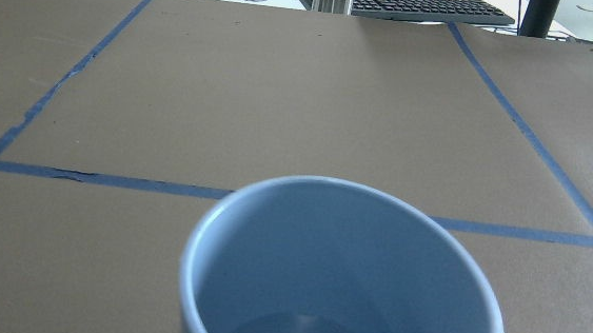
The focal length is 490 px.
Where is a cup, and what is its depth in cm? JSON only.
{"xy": [311, 267], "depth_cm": 16.9}
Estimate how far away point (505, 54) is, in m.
0.59
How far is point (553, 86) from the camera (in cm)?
51.3
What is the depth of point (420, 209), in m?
0.31
